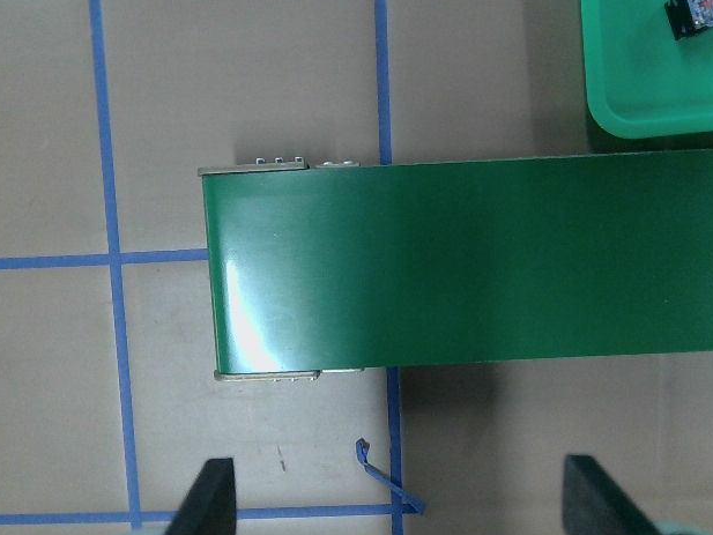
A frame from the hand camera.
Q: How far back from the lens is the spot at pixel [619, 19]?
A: 439 millimeters
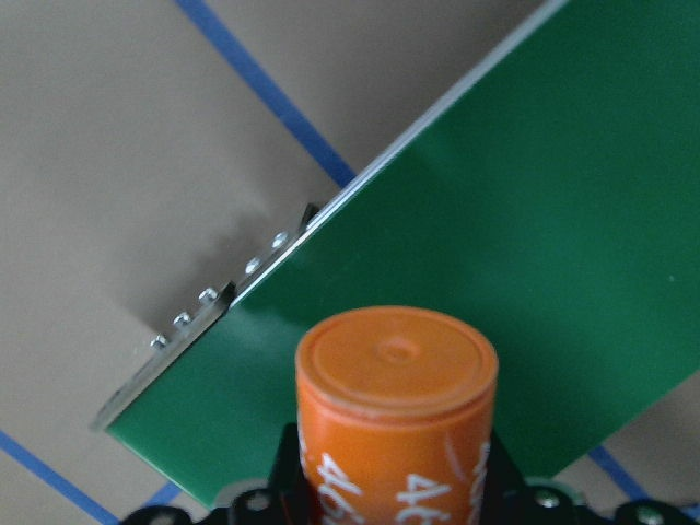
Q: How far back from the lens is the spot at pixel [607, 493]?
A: 307 millimeters
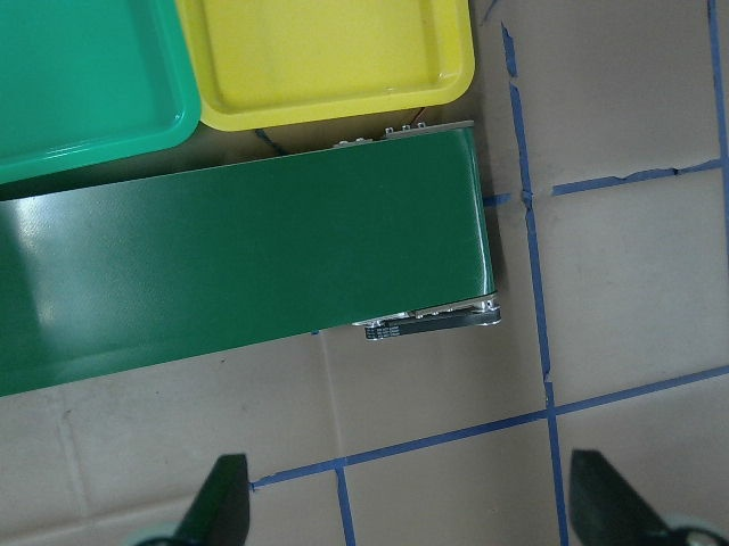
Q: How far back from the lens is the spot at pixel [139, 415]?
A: 501 millimeters
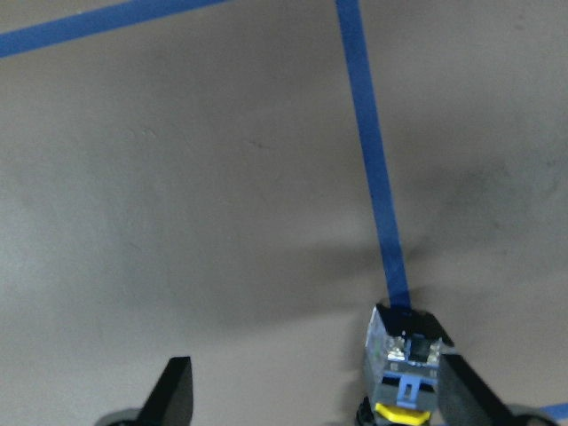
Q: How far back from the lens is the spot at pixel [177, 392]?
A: 125 millimeters
